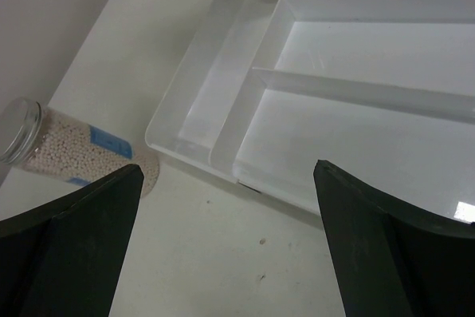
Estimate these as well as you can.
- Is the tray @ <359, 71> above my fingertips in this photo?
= yes
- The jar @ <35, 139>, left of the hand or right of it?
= left
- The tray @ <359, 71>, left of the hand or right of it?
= right
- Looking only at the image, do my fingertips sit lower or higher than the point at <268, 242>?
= higher
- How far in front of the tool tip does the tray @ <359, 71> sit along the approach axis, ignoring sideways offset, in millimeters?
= 129
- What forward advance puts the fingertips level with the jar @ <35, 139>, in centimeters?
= 7.5
